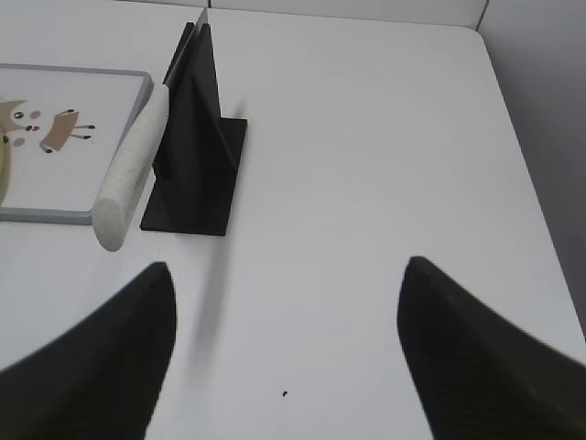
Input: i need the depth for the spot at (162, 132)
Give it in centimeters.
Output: 30.7 centimeters.
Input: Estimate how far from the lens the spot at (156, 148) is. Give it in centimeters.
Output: 29.4 centimeters.
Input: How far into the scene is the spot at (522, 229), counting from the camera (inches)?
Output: 16.9 inches.
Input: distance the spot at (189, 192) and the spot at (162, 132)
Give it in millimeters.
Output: 94 millimeters.
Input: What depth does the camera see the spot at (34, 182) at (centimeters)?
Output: 43.2 centimeters.
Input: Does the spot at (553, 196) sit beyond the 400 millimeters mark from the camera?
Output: Yep.
